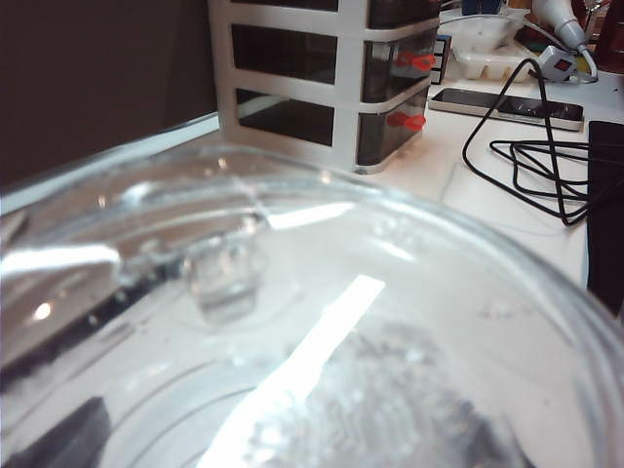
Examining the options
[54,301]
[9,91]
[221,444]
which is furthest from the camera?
[9,91]

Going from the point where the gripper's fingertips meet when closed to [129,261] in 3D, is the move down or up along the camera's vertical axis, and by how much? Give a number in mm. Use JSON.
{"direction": "up", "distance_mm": 23}

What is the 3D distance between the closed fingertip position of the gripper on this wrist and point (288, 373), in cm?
9.2

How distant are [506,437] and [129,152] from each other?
34.7 centimetres

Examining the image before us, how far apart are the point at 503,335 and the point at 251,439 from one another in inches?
4.79

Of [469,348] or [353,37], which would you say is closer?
[469,348]

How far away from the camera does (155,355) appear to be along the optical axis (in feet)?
0.627

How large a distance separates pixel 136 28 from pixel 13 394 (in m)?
0.260

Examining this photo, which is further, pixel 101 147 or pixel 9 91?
pixel 101 147

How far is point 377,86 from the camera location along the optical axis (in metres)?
0.333

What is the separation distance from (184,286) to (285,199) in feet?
0.361

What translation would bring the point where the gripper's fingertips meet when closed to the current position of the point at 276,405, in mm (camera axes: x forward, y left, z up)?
(76, 8, -28)

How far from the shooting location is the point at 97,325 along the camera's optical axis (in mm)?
206

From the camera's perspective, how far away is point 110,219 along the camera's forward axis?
0.286 metres

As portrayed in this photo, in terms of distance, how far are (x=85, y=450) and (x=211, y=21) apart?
1.181 ft

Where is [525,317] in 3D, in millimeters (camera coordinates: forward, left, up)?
(216, -100, -40)

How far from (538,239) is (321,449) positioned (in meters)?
0.202

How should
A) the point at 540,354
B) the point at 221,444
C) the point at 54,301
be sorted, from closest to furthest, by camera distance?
1. the point at 221,444
2. the point at 540,354
3. the point at 54,301

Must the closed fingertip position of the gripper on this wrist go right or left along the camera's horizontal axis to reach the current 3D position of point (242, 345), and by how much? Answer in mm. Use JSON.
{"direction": "left", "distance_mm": 25}

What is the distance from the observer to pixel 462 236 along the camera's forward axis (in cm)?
27.6

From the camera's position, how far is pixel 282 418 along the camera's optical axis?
166 mm

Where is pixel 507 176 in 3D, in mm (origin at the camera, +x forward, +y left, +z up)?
(363, -153, 48)

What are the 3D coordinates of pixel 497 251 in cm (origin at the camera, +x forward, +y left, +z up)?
(26.5, -10.6, -1.0)

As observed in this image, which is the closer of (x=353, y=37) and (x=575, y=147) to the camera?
(x=353, y=37)

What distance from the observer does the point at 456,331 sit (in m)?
0.207

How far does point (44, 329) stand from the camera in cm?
20.3

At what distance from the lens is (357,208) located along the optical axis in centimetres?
30.8
